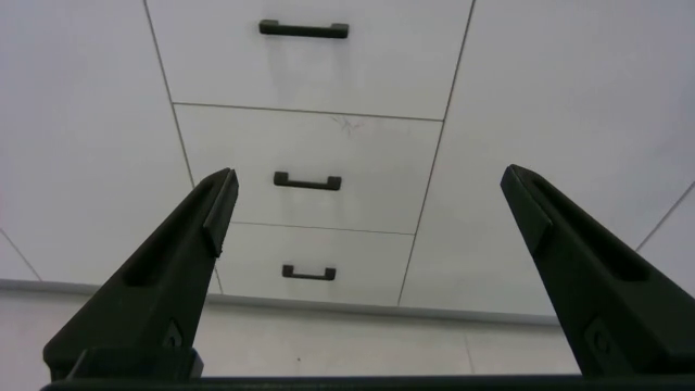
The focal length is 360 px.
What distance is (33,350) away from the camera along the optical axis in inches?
28.62

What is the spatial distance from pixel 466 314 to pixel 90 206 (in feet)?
2.579

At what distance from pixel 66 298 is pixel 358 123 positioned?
2.680 ft

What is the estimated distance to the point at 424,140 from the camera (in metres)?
0.498

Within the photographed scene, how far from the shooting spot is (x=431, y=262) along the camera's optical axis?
656 millimetres

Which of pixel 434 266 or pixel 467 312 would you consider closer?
pixel 434 266

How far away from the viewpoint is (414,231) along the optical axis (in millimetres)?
609

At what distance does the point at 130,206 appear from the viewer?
1.954 ft

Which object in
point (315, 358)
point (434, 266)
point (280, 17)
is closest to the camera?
point (280, 17)

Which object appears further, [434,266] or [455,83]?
[434,266]

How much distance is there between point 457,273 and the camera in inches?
26.55

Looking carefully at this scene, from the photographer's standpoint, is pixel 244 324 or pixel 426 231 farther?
pixel 244 324

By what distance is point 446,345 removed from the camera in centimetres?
78.7

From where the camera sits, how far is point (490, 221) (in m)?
0.589

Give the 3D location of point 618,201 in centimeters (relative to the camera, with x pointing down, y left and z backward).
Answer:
(-0.2, -42.7, -56.1)

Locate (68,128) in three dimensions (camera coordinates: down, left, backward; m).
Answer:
(-0.106, 0.401, -0.506)

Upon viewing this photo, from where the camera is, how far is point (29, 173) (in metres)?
0.562

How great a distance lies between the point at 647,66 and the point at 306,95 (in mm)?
420

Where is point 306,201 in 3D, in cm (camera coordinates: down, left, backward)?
(-0.2, 6.7, -57.4)

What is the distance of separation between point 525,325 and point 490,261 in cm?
29.9

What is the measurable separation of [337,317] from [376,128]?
49.6 cm

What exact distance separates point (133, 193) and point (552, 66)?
63.5 centimetres

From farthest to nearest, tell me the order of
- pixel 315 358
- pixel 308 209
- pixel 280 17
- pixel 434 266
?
pixel 315 358 > pixel 434 266 > pixel 308 209 > pixel 280 17
